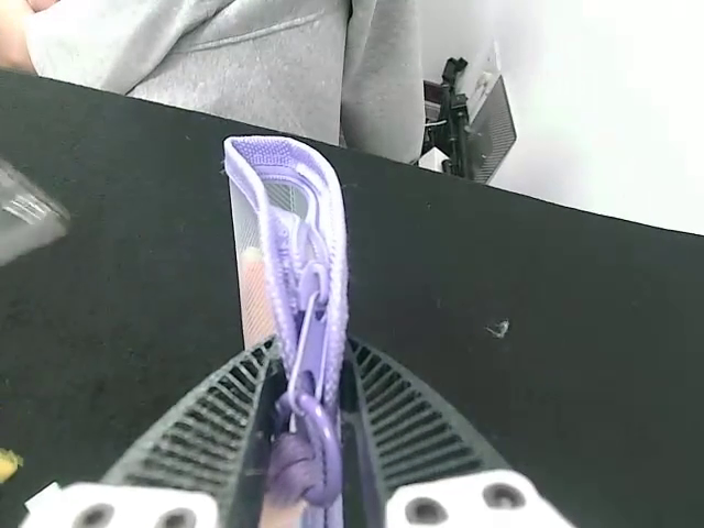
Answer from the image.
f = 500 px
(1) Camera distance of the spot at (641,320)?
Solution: It's 43.5 centimetres away.
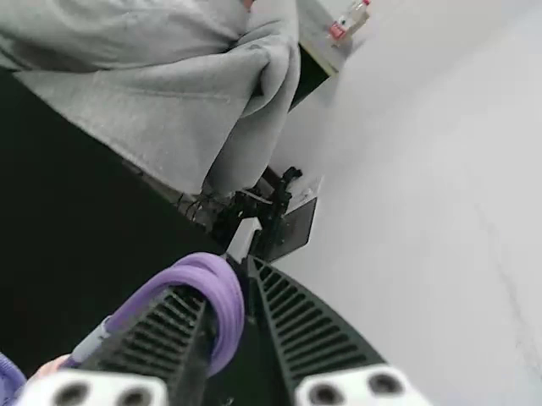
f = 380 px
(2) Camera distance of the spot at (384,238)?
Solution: It's 86.7 centimetres away.
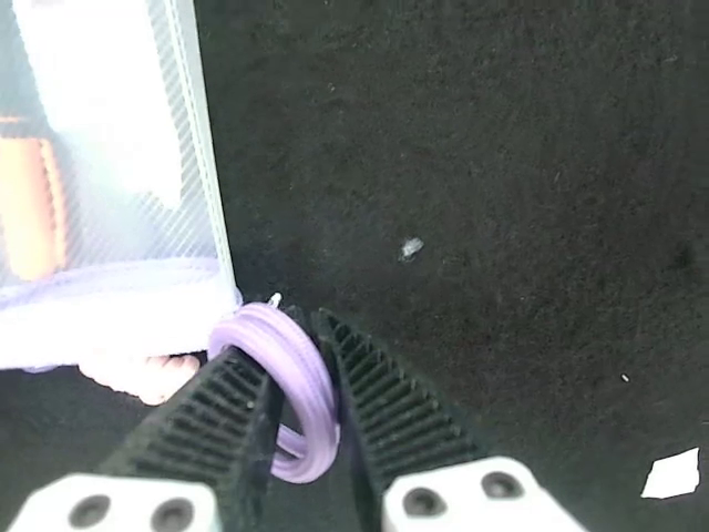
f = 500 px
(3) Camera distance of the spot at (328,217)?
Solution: It's 16.8 centimetres away.
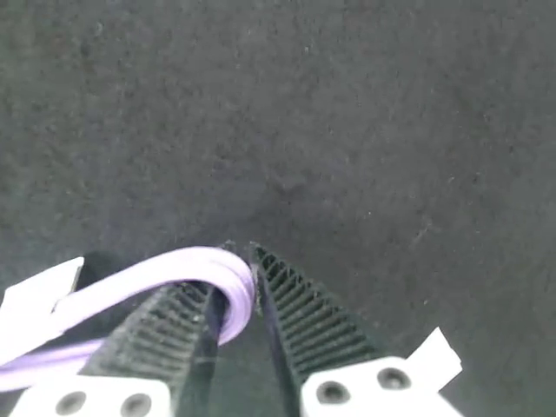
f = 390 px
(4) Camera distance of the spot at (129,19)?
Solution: It's 12.7 centimetres away.
